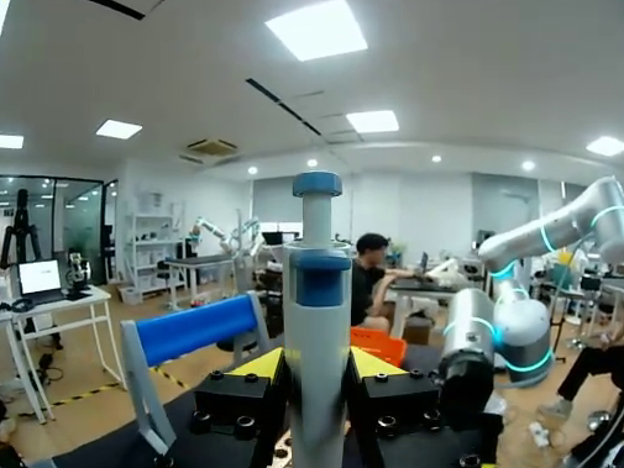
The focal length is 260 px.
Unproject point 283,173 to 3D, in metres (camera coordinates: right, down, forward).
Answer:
(-0.657, -1.411, 5.976)

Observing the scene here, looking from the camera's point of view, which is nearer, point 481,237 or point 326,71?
point 326,71

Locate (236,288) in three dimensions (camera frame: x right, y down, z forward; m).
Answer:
(-0.939, 0.669, 3.126)

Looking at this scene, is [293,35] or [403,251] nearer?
[293,35]

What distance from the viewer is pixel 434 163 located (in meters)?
4.530

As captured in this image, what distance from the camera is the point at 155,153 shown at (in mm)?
4048

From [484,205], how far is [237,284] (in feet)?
16.102

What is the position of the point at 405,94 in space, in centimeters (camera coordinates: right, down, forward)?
(98.7, -150.6, 239.0)

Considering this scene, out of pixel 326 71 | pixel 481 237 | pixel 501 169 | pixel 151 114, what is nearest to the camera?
pixel 326 71

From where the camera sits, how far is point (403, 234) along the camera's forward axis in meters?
5.247

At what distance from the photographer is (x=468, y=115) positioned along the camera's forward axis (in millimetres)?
2559

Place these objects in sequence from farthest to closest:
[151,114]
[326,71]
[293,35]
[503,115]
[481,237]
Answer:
[481,237] > [151,114] > [503,115] > [326,71] > [293,35]

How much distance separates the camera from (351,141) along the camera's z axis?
4.012m

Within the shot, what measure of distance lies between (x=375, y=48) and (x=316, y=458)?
92.66 inches

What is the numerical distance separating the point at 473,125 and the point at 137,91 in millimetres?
4028

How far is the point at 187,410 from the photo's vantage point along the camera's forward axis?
1.450 ft

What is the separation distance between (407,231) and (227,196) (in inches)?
165.21

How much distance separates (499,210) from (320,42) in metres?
4.885

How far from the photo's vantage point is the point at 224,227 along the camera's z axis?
597.4cm

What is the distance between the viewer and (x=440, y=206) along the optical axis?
496.6 centimetres

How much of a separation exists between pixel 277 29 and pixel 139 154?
12.687 ft

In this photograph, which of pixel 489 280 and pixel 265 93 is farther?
pixel 489 280

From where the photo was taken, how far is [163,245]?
452.8cm
